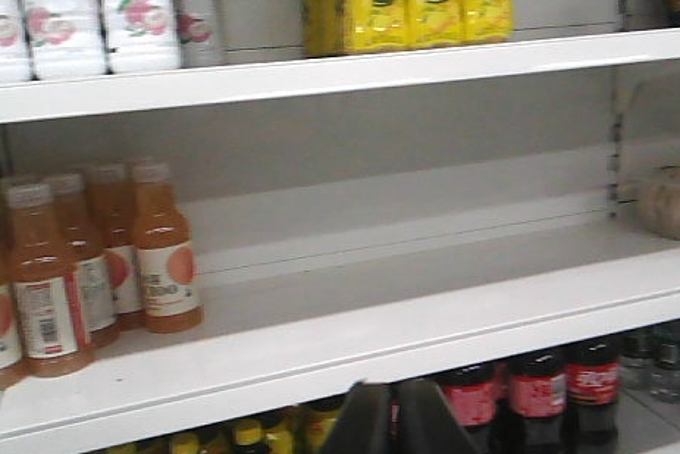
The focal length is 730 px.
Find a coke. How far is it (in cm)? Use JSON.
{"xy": [589, 431], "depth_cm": 100.4}
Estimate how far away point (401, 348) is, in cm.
75.7
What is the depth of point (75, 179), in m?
0.796
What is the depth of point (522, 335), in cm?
79.0
